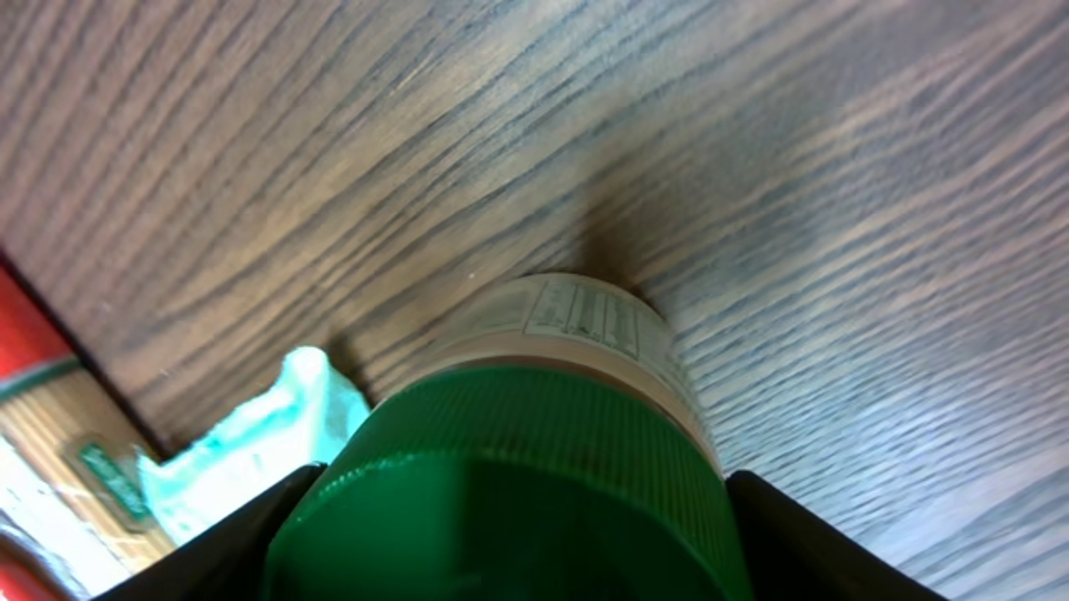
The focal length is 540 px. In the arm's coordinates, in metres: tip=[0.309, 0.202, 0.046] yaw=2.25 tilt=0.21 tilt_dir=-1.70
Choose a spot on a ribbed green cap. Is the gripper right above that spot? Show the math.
Ribbed green cap: pixel (513, 486)
Where the gripper would land: (559, 374)
Gap right in the picture ≈ 0.003 m
Gap up in the picture ≈ 0.023 m (measured in the arm's xy plane; from this camera angle, the point appears below the landing spot)
Picture right, in the arm's axes = (cos(yaw), sin(yaw)) = (cos(2.25), sin(2.25)) = (-0.628, 0.778)
Picture up, in the arm's axes = (-sin(yaw), cos(yaw)) = (-0.778, -0.628)
Move = gap right × picture right + gap up × picture up = 0.003 × (-0.628, 0.778) + 0.023 × (-0.778, -0.628) = (-0.020, -0.012) m
Goal = tip + move = (0.309, 0.202) + (-0.020, -0.012) = (0.289, 0.190) m
Length of the move = √((-0.020)² + (-0.012)²) = 0.023 m
Lined up (within 0.02 m)? 0.023 ≥ 0.02, so no
